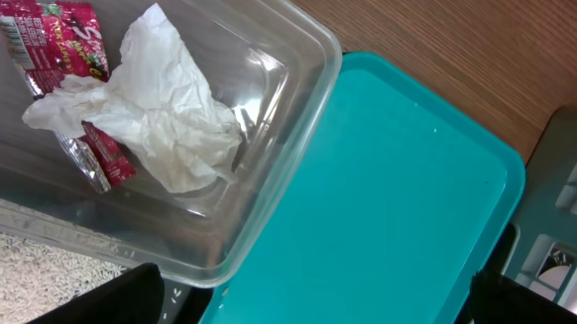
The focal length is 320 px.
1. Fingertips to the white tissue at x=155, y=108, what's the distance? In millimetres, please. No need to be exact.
205
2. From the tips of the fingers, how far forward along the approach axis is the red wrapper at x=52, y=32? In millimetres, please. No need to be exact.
167
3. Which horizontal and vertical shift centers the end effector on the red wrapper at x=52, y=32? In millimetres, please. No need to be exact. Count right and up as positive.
-183, 59
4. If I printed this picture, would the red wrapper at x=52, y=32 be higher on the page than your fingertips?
yes
